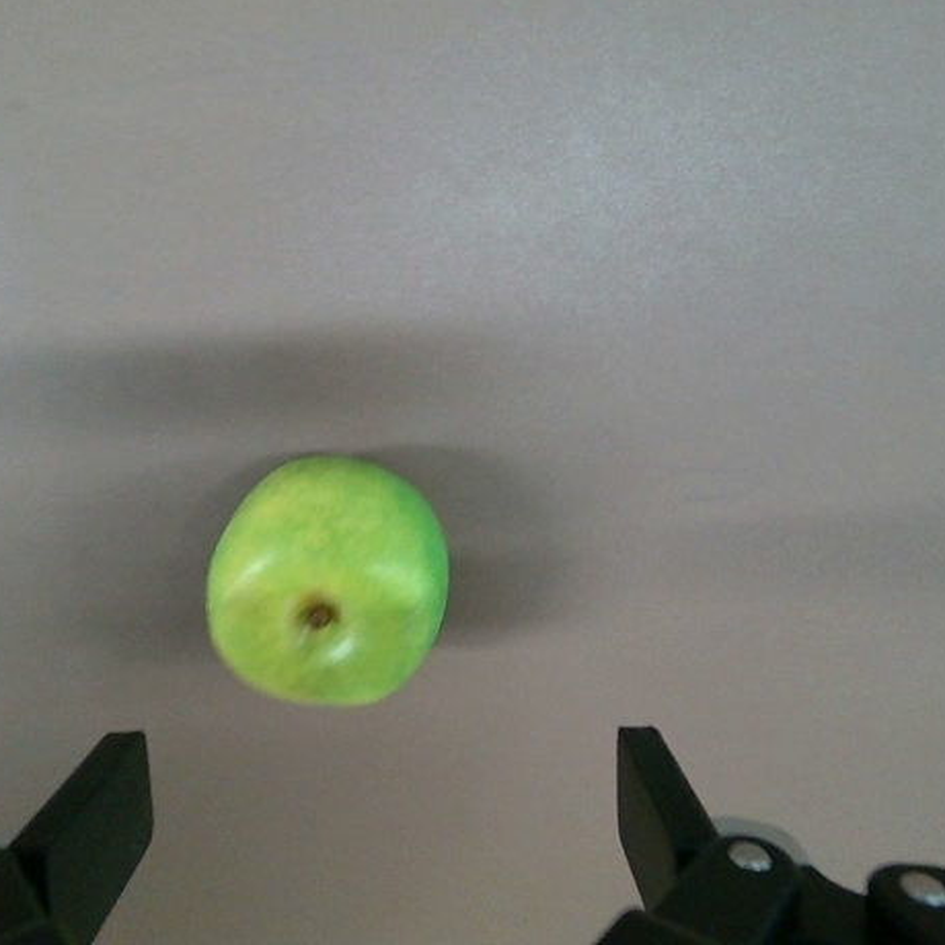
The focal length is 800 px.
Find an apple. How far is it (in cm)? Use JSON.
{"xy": [325, 580], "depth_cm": 24.3}
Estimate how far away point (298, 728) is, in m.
0.325
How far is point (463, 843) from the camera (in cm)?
33.6
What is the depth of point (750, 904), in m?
0.094
